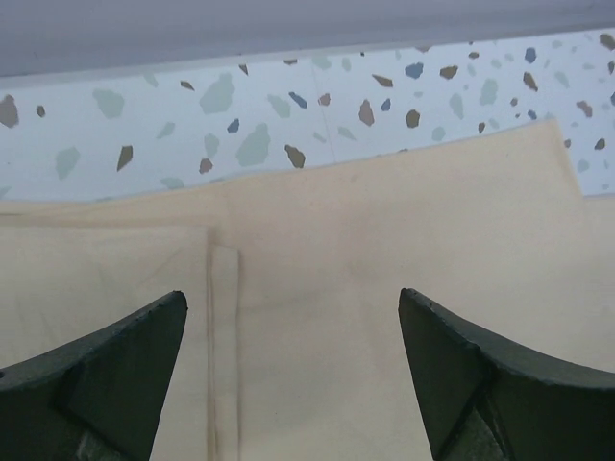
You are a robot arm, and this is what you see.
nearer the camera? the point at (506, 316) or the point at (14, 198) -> Should be the point at (14, 198).
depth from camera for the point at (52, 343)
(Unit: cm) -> Depth: 22.1 cm.
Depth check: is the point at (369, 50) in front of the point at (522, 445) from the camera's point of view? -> nope
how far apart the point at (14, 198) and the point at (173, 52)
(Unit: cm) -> About 13.9 cm, straight-line.
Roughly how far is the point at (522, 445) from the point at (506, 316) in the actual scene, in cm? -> I'd say 26.1 cm.
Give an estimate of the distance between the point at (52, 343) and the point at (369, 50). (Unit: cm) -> roughly 30.1 cm
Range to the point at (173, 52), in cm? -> About 25.9 cm.
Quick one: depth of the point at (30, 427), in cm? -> 6.5 cm.
